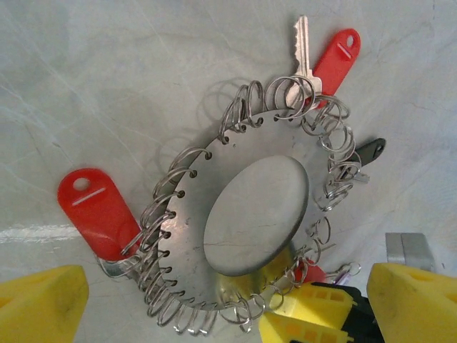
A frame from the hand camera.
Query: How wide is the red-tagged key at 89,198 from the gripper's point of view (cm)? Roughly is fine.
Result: Close to 2cm.
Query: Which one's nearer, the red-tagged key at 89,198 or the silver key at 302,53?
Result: The red-tagged key, it seems.
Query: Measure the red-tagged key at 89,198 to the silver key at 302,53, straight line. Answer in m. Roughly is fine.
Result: Roughly 0.13m.
